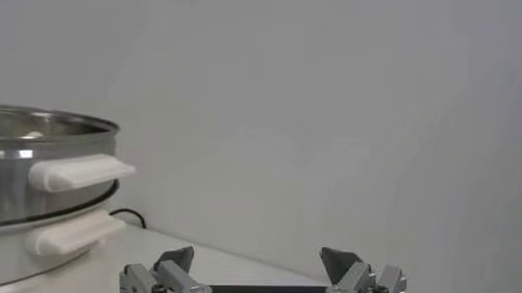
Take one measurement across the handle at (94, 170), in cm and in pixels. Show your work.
Real size ≈ 9.3 cm
Endpoints: (28, 179), (133, 166)
Size in pixels = sqrt((133 - 28)^2 + (179 - 166)^2) = 106 px
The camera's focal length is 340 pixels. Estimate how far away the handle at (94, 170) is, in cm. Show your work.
Depth = focal length * real size / size in pixels = 340 * 9.3 / 106 = 29.8 cm
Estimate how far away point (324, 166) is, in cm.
52.2
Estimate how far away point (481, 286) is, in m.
0.469
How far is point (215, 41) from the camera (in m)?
0.556
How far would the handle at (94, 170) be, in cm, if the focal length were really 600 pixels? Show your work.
Depth = focal length * real size / size in pixels = 600 * 9.3 / 106 = 52.6 cm
